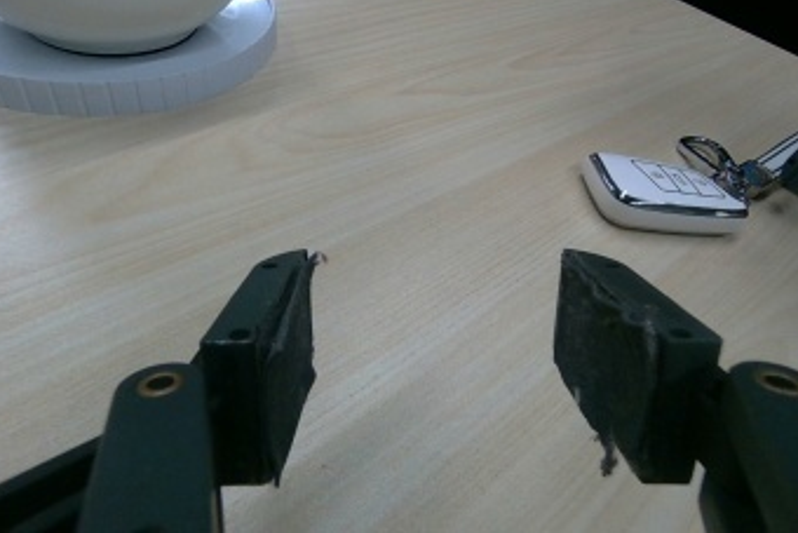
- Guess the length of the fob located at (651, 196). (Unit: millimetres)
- 70 mm
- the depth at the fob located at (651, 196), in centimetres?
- 21.7 cm
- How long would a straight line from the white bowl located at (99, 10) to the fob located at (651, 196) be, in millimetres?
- 232 mm
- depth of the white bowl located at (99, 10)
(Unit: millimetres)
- 190 mm
